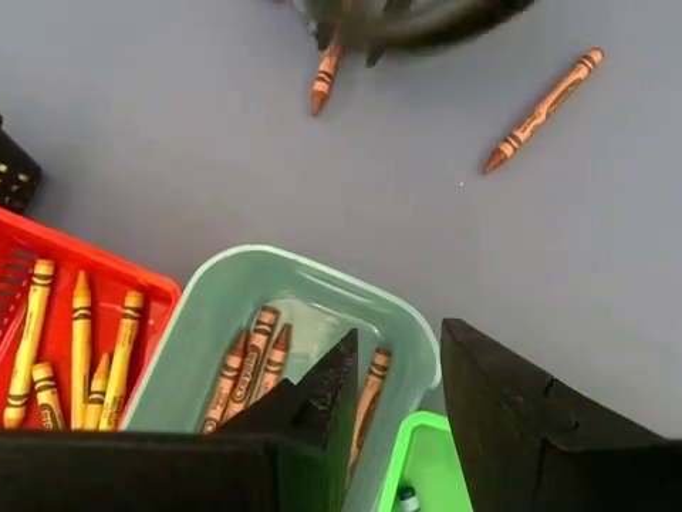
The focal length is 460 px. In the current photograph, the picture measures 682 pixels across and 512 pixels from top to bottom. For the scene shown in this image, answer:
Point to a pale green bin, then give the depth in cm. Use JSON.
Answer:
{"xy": [213, 327], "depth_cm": 21.2}

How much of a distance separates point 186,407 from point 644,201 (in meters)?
0.25

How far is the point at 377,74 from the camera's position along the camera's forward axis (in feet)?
0.83

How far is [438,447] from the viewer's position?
8.67 inches

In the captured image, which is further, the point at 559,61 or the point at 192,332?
the point at 559,61

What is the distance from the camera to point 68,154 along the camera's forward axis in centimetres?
25.5

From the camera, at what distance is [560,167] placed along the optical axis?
0.24m

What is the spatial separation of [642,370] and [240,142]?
23.7cm

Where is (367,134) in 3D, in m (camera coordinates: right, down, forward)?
(0.014, -0.066, 0.249)

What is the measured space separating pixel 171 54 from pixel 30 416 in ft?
0.67

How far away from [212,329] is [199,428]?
0.05 metres

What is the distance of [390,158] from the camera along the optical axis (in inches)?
9.69

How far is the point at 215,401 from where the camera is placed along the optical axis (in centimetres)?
22.0

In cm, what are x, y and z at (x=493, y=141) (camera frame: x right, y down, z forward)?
(8.2, -6.1, 24.5)

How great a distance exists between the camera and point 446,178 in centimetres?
24.3

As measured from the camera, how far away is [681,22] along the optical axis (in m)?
0.25

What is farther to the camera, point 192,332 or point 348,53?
point 348,53

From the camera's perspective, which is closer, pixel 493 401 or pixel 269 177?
pixel 493 401
